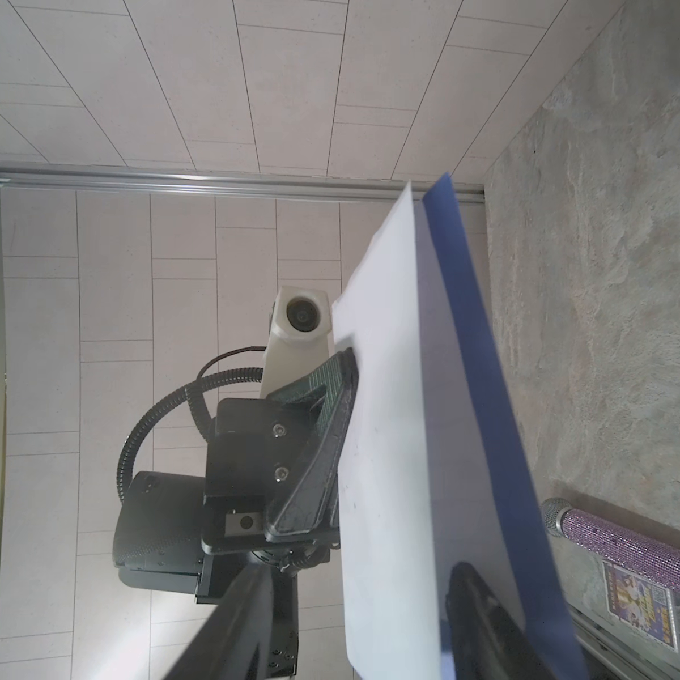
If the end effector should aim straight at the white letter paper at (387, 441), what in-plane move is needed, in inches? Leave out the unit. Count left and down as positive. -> -0.4, -0.2
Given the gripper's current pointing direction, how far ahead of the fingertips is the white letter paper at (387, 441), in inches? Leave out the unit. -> 1.7
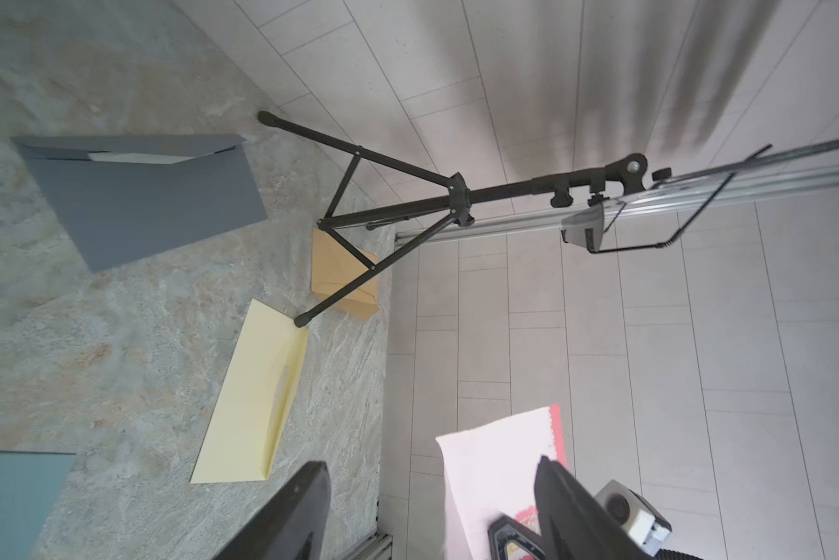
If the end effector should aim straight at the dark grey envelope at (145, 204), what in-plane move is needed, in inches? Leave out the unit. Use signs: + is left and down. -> 12.0, -0.8
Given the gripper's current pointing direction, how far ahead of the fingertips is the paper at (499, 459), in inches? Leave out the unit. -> 3.5
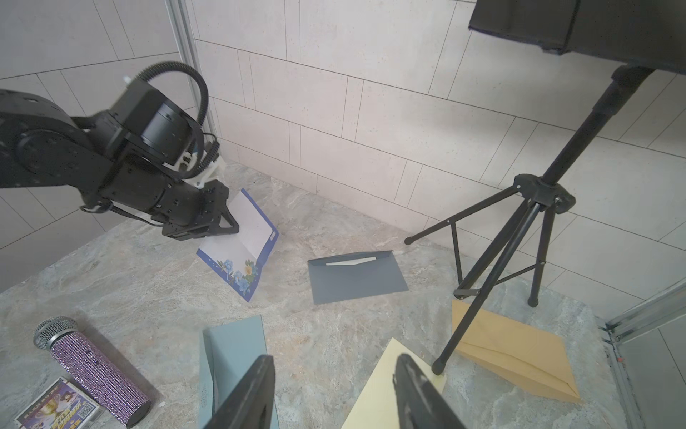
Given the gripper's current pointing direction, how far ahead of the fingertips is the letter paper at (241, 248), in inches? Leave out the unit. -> 10.5
